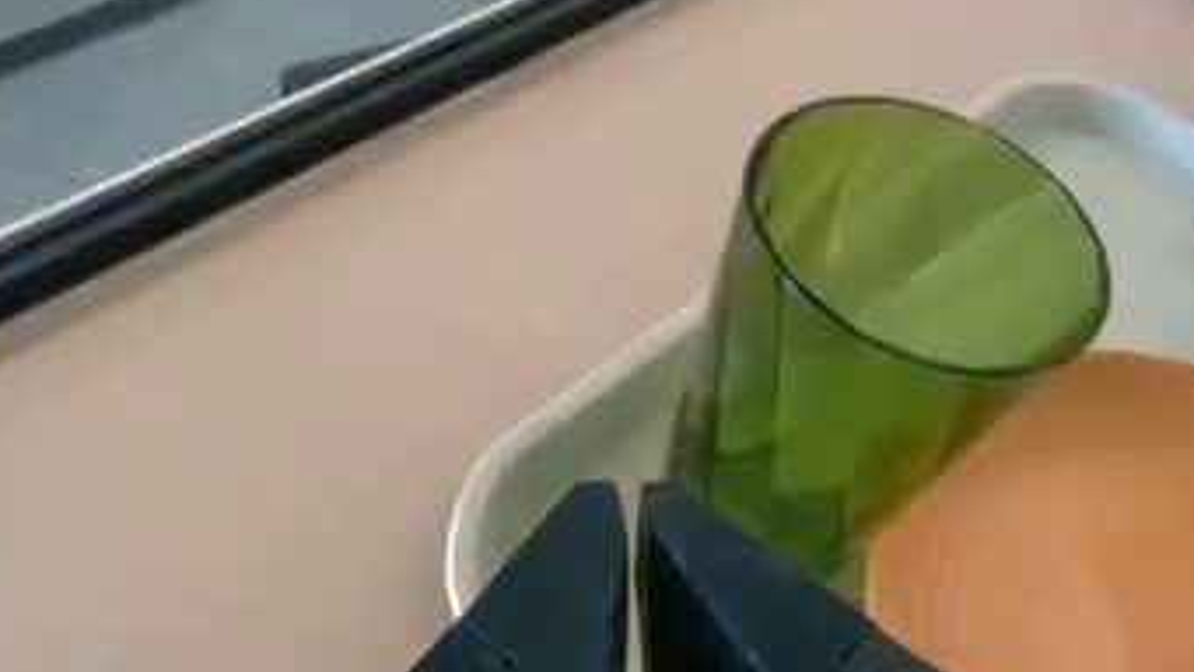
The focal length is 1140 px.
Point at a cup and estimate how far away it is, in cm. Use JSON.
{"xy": [912, 285], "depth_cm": 33.4}
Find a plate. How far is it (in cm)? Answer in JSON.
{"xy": [1174, 568], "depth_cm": 43.0}
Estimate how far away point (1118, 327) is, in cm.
54.8
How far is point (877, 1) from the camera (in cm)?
65.8
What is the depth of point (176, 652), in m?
0.374
